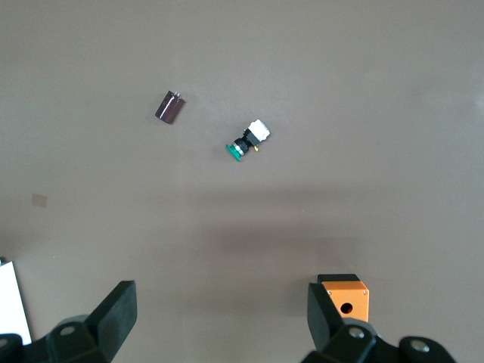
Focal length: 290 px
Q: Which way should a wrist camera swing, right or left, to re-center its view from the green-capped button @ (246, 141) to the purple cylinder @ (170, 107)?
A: left
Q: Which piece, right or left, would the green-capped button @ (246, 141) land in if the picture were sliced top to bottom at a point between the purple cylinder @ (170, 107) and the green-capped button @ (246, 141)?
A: right
